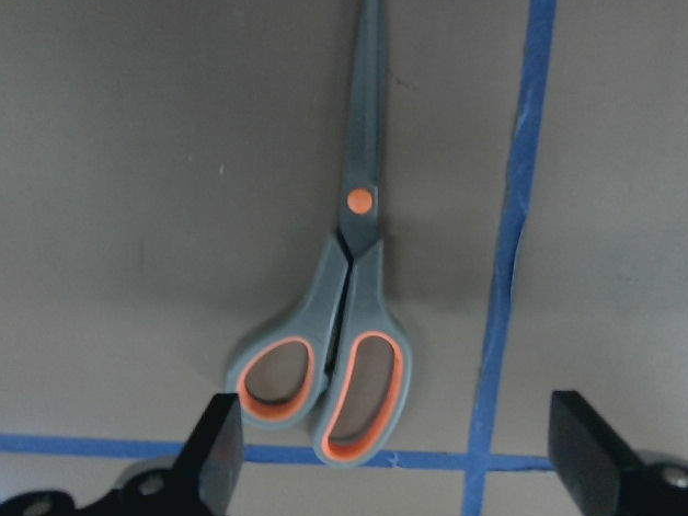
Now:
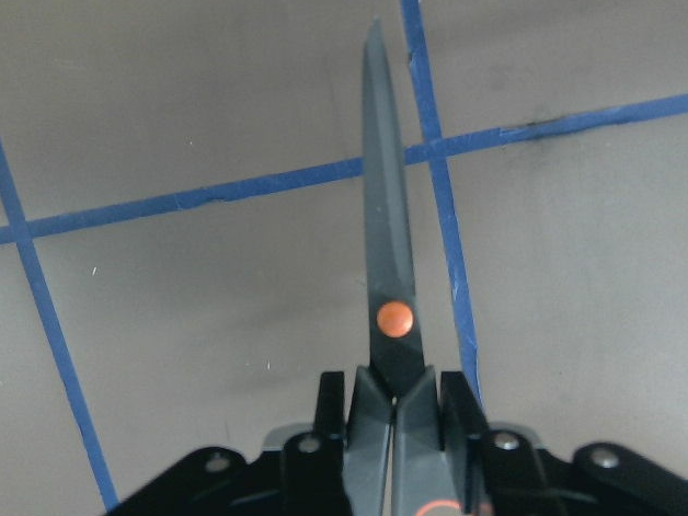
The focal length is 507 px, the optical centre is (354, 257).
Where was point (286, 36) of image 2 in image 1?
out of view
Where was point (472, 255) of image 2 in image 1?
[563, 70]
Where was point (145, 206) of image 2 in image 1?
out of view
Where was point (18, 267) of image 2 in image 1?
out of view
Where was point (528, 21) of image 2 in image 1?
out of view
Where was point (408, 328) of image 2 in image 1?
moved
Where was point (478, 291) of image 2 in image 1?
[555, 128]
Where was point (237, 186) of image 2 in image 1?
out of view
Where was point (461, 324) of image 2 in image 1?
[517, 173]
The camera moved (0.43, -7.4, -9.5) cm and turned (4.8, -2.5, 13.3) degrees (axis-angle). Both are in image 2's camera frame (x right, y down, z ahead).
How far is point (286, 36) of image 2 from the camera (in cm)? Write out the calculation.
Match in image 1: out of view, so can't triangulate
Estimated depth ≈ 27.5 cm
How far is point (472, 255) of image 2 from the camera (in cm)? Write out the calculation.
Match in image 1: (563, 70)
Lens distortion: small
With the camera's turn undone = (563, 70) rotated by (-4.8, 2.5, -13.3) degrees = (539, 69)
Parallax in y = 69 − 255 = -186 px
Pixels from centre = 69 − 257 = -188 px
Depth = (focal length × move down − pixels from centre × move ahead) ÷ parallax = (507 × (-7.4) − (-188) × (-9.5)) ÷ (-186) = (-3751.8 − 1786) ÷ (-186) = -5537.8 ÷ (-186) = 29.8 cm
